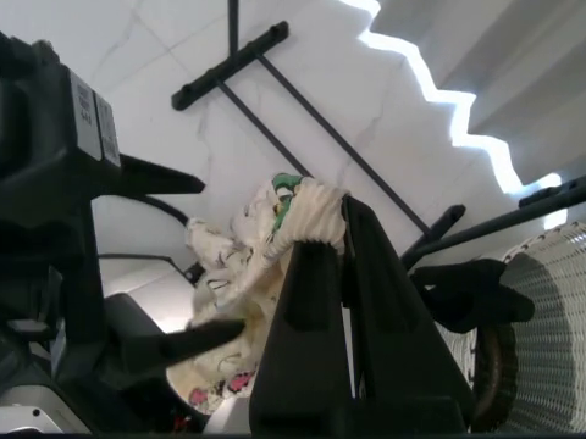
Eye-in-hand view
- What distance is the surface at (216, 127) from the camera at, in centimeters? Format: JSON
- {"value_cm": 105.3}
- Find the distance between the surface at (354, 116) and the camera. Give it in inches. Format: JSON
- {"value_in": 43.9}
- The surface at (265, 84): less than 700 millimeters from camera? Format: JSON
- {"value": false}
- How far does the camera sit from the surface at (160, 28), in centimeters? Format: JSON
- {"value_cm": 108.8}
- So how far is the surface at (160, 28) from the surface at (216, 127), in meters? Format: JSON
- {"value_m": 0.328}
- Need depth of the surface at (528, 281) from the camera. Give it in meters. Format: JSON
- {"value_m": 0.807}
